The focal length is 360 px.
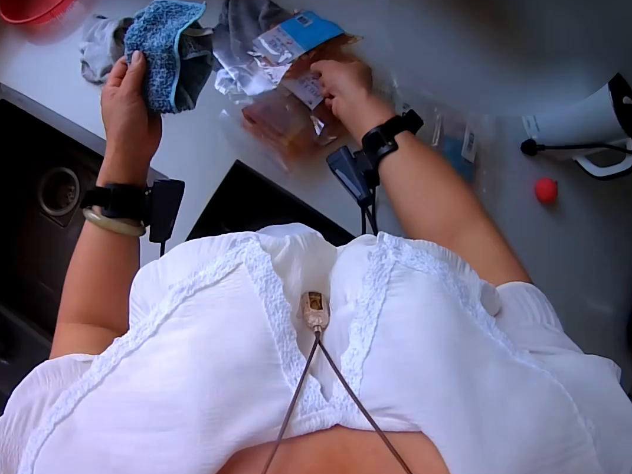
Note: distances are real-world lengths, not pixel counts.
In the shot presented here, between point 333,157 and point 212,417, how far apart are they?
0.329m

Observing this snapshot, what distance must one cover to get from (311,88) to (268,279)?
380 millimetres

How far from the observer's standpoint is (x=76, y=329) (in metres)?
0.293

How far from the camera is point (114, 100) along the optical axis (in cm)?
31.4

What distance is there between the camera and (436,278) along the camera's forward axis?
0.198 metres

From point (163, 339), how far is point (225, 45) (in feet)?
1.591

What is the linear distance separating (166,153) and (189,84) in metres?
0.158

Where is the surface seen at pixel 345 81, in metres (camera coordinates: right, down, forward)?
(0.039, -0.186, 0.407)

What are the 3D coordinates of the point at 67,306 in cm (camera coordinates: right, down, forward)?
(-24.9, 6.5, 29.9)

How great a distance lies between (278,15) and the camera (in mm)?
497

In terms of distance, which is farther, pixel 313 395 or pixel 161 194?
pixel 161 194

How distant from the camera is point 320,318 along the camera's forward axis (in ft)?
0.706

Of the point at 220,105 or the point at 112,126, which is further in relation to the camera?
the point at 220,105

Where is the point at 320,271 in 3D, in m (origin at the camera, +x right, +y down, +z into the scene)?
(0.003, 0.024, 0.253)

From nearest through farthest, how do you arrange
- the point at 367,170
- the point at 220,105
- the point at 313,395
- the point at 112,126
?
the point at 313,395 < the point at 112,126 < the point at 367,170 < the point at 220,105

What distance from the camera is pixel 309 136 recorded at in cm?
50.7

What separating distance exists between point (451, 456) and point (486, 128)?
0.610m

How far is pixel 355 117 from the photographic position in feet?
1.321

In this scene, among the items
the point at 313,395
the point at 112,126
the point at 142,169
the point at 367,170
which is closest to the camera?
the point at 313,395

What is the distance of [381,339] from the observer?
183 mm

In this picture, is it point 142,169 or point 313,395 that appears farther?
point 142,169

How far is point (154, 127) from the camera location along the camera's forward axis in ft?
1.184

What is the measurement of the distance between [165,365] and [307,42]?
1.562 ft
